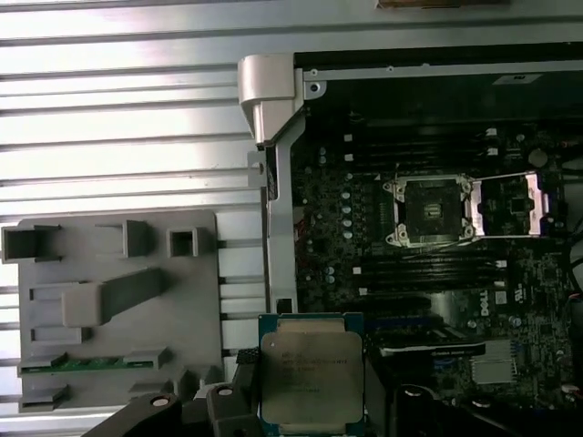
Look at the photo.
Question: What is the depth value of the cpu in inches? No need to be exact. If something is missing from the image, reply "none".
Answer: 6 inches.

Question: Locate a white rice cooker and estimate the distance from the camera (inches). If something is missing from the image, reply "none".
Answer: none

Question: Find the open socket and give the pixel. If something is missing from the image, reply "none".
Answer: x=430, y=212

